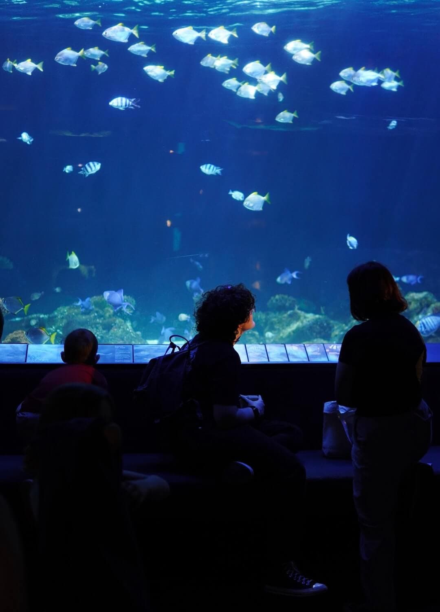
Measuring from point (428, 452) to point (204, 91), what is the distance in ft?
80.8

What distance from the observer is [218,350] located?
250 cm

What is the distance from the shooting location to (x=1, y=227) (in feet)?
88.0

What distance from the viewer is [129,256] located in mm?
30609

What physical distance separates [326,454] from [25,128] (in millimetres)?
24999

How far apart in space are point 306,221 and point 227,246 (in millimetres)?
8514

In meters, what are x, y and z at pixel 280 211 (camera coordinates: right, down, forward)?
(3.68, -5.79, 29.77)

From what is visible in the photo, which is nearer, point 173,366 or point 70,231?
point 173,366

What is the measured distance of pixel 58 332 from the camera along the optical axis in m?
11.8

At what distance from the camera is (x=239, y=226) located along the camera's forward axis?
2603 cm

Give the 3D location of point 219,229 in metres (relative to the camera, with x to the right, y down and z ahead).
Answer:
(-0.02, -5.71, 36.22)

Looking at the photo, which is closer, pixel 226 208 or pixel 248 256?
pixel 248 256

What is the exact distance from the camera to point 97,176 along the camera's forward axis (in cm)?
2636

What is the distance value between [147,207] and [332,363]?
35.7 meters

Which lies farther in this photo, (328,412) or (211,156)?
(211,156)

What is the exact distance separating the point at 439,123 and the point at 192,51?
12232 millimetres

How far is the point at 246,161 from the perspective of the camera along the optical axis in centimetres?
2638

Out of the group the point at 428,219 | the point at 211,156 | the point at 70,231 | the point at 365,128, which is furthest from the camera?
the point at 428,219

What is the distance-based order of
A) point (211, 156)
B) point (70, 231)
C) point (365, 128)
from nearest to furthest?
point (70, 231), point (365, 128), point (211, 156)

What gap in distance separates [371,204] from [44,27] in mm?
21701

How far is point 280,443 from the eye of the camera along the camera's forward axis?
288cm

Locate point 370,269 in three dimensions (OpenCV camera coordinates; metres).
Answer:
(0.74, -0.18, 2.38)

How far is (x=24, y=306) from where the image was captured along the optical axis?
5.60 meters
